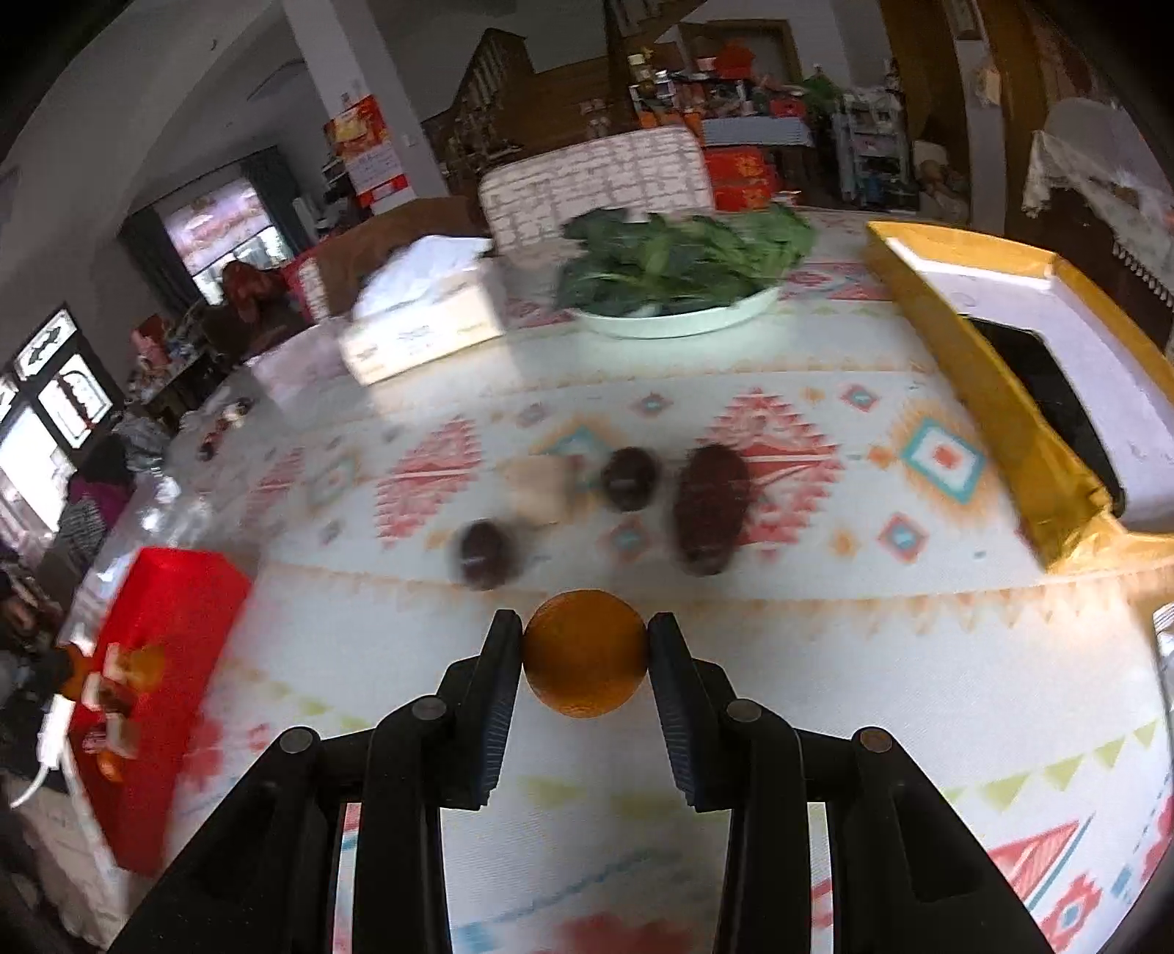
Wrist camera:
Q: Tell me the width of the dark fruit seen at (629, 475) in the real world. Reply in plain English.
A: A grasp on the dark fruit seen at (629, 475) requires a jaw opening of about 2.2 cm.
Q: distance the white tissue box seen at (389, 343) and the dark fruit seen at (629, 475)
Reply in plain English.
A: In the real scene, the white tissue box seen at (389, 343) and the dark fruit seen at (629, 475) are separated by 27.6 cm, point to point.
